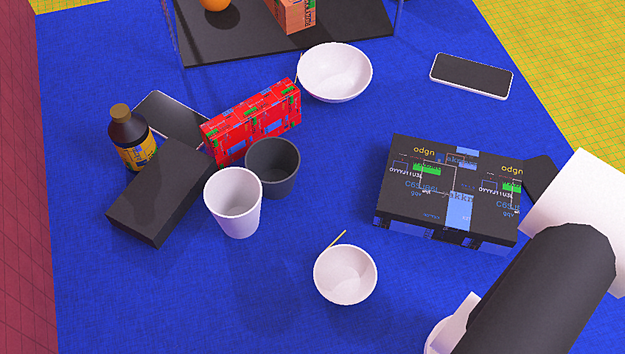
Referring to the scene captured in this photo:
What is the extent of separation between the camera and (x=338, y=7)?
117.6cm

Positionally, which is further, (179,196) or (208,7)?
(208,7)

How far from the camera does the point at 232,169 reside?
2.799ft

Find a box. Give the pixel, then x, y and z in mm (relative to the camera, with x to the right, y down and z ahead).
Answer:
(451, 195), at (223, 29, 878)

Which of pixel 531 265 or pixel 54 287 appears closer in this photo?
pixel 531 265

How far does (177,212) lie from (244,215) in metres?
0.146

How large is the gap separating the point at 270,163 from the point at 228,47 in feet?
0.998

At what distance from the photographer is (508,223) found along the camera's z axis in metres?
0.852

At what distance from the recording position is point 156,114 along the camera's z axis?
102.4 cm

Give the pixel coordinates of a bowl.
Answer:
(345,274)

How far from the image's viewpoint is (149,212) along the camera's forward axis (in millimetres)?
882

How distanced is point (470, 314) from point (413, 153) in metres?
0.316

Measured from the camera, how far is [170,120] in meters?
1.017

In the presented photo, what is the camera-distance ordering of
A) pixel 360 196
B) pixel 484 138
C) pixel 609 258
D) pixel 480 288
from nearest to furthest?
pixel 609 258
pixel 480 288
pixel 360 196
pixel 484 138

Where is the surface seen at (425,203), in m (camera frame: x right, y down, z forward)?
(0.180, 0.043, 0.870)

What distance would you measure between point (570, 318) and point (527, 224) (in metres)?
0.093

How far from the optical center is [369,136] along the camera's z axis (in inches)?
39.73

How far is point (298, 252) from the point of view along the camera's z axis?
889mm

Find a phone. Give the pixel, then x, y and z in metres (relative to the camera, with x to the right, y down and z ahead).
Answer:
(471, 76), at (0.312, -0.198, 1.075)

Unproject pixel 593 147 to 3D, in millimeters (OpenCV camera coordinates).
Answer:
(1011, -107, 1964)
